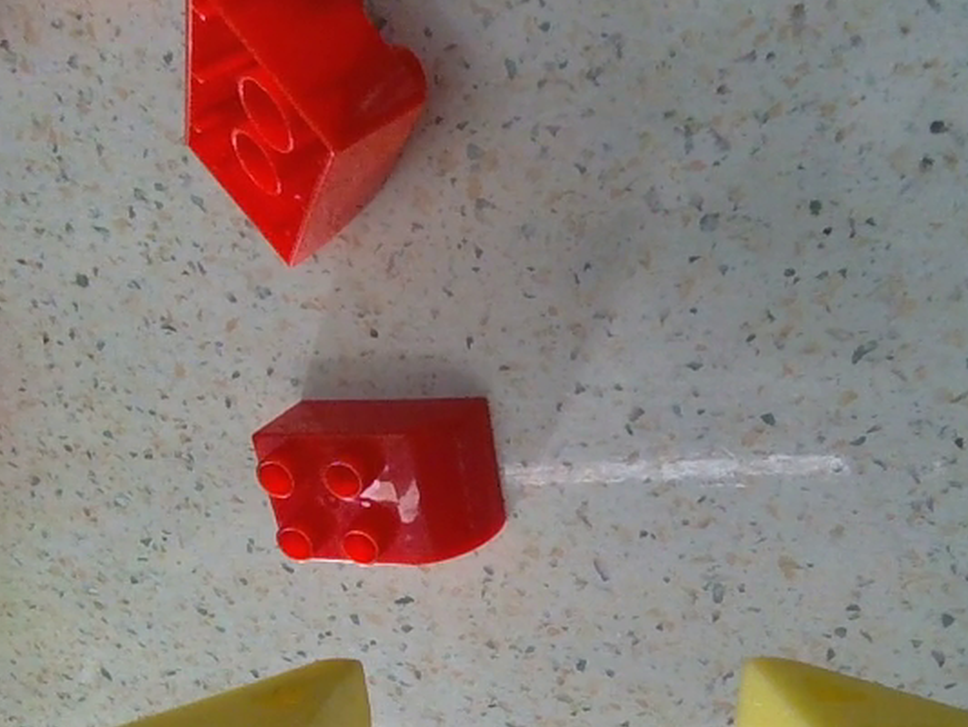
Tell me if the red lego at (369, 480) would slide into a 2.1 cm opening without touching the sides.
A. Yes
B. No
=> B
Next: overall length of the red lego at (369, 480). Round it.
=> 5 cm
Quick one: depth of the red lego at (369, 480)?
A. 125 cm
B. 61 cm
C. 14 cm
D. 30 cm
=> C
